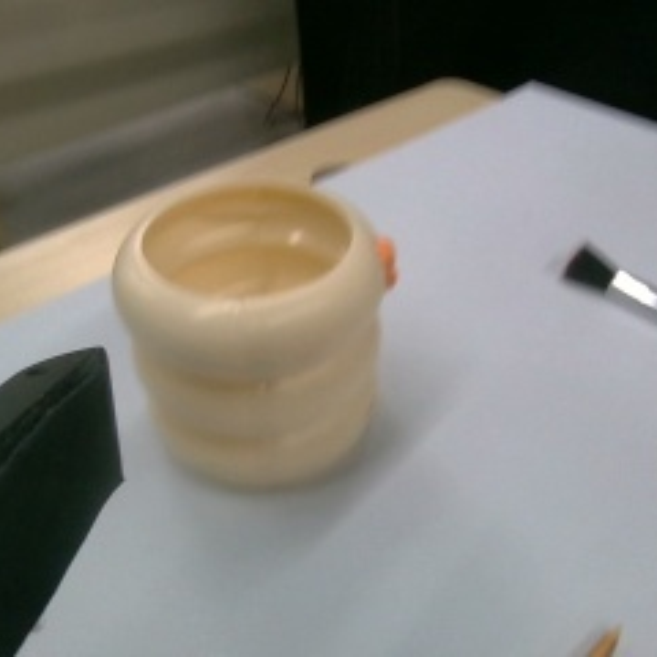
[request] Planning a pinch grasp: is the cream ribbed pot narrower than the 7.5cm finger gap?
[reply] No
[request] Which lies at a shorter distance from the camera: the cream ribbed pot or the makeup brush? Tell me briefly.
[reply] It looks like the cream ribbed pot is nearer.
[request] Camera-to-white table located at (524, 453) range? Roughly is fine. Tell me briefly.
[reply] 27cm from the camera.
